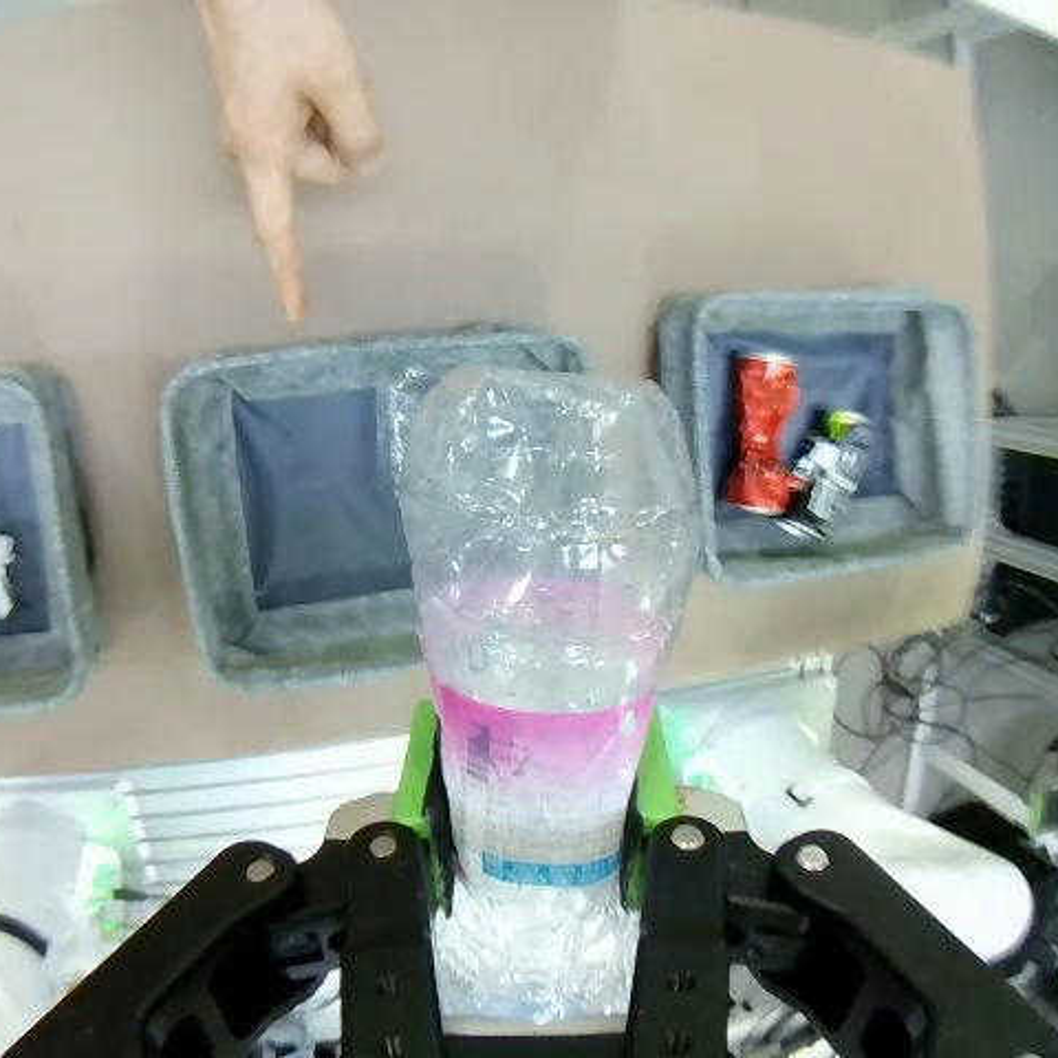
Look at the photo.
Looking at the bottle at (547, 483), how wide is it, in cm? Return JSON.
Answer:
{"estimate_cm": 3.5}
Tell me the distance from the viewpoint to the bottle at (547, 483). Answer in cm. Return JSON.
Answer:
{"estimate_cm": 10.2}
